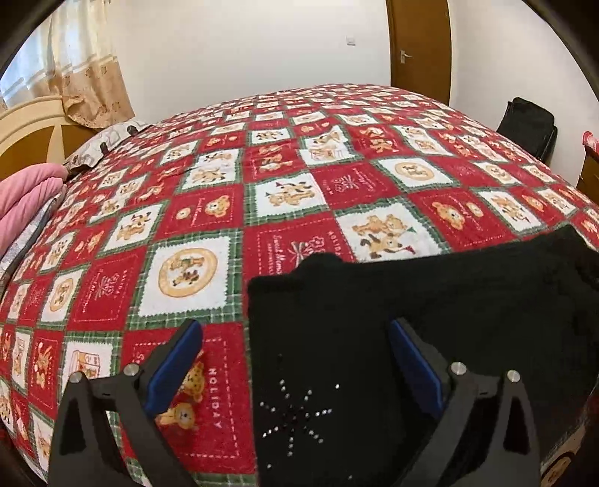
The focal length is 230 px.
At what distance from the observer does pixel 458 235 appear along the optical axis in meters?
0.162

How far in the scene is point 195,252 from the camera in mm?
186

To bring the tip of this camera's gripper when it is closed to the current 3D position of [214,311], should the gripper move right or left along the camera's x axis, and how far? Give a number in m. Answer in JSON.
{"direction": "left", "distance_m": 0.053}

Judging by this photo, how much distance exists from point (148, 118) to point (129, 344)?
2106 mm

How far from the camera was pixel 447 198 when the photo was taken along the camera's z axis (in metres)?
0.201

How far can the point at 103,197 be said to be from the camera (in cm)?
33.3

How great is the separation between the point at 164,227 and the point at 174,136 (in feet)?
1.685

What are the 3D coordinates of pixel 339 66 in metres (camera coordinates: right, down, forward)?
(0.444, -1.784, 1.591)

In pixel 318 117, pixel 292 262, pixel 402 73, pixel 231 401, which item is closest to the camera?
pixel 231 401

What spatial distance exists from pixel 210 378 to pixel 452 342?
0.136 metres

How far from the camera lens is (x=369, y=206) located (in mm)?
214

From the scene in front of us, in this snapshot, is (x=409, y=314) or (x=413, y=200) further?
(x=413, y=200)

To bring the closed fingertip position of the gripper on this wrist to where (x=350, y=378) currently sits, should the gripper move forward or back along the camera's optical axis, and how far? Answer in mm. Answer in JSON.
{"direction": "back", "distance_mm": 47}

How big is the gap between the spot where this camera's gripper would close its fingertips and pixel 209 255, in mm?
94

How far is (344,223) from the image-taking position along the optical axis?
20.1cm

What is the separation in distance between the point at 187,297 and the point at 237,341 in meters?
0.054

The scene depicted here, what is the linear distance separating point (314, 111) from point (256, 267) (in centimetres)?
53.3

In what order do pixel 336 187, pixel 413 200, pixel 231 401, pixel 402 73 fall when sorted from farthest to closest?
pixel 402 73 → pixel 336 187 → pixel 413 200 → pixel 231 401

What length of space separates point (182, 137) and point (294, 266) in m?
0.544

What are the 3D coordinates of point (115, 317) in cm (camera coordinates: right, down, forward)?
(-14.5, 5.1, 14.2)

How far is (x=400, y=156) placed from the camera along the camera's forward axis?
0.286m

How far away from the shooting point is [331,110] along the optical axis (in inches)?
19.33

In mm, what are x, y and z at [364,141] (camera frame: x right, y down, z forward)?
(116, -186, 329)

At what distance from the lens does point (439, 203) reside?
0.198 metres

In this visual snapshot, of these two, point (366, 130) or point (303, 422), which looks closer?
point (303, 422)

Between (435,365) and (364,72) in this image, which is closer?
(435,365)

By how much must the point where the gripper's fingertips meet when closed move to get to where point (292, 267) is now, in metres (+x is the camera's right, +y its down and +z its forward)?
(0.000, -0.026, 0.040)
